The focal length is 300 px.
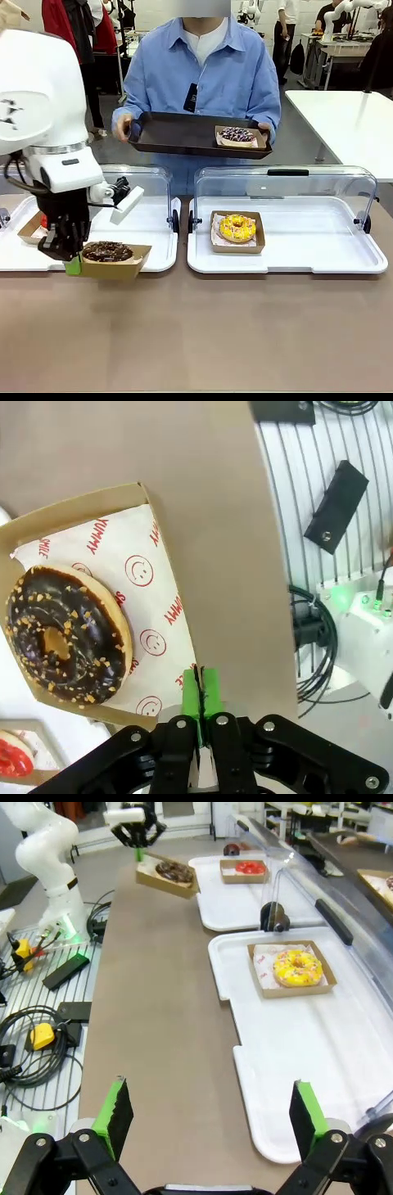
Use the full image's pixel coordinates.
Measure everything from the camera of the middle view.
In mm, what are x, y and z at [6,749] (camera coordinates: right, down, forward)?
(-260, 212, 311)

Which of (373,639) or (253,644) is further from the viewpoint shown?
(373,639)

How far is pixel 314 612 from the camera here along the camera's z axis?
0.48m

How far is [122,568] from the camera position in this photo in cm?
16.1

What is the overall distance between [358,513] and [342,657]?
255 millimetres

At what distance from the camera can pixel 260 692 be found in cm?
36.5

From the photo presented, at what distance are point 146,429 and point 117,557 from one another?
15.4 cm

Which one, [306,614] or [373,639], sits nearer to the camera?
[373,639]

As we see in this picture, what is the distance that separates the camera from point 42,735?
0.32 m

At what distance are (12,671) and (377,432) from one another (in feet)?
2.22

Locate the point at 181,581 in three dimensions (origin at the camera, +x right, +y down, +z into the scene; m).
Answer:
(-0.015, -0.016, 0.297)

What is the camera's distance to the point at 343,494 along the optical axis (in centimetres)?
41.8

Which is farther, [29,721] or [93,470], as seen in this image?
[29,721]

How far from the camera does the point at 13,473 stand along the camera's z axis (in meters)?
0.23

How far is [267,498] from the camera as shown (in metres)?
0.28

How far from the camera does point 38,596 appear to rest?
0.491ft

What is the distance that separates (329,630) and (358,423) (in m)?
0.37
